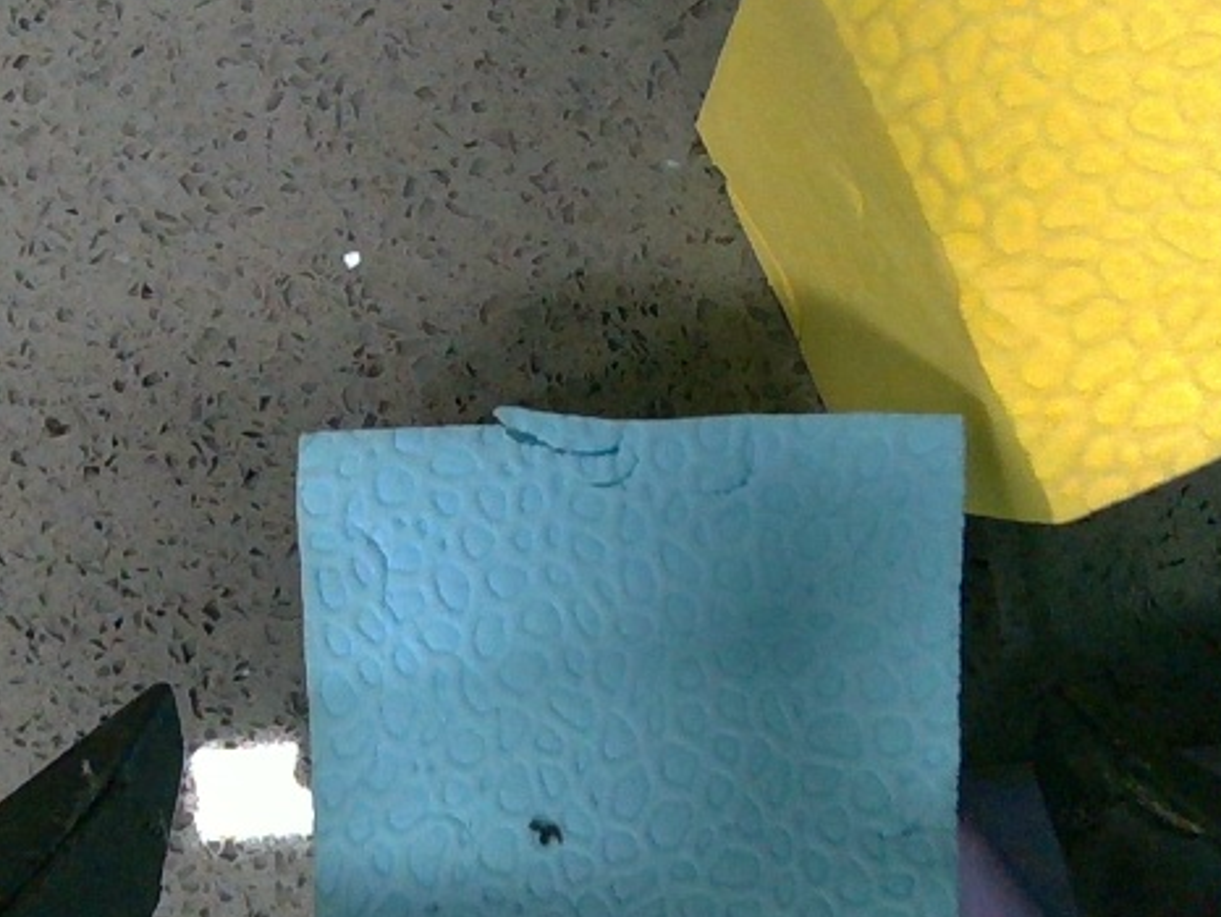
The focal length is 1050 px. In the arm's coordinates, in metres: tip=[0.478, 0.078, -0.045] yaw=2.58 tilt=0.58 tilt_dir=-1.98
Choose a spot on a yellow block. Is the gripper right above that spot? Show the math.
Yellow block: pixel (1020, 113)
Spot straight below the gripper: (583, 713)
Error right in the picture ≈ 0.035 m
Error up in the picture ≈ 0.052 m
Picture right, in the arm's axes = (cos(yaw), sin(yaw)) = (cos(2.58), sin(2.58)) = (-0.846, 0.533)
Picture up, in the arm's axes = (-sin(yaw), cos(yaw)) = (-0.533, -0.846)
Move = error right × picture right + error up × picture up = 0.035 × (-0.846, 0.533) + 0.052 × (-0.533, -0.846) = (-0.057, -0.025) m
New position = tip + move = (0.478, 0.078) + (-0.057, -0.025) = (0.421, 0.053) m
Distance to move = √((-0.057)² + (-0.025)²) = 0.062 m
Lined up (within 0.02 m)? 0.062 ≥ 0.02, so no
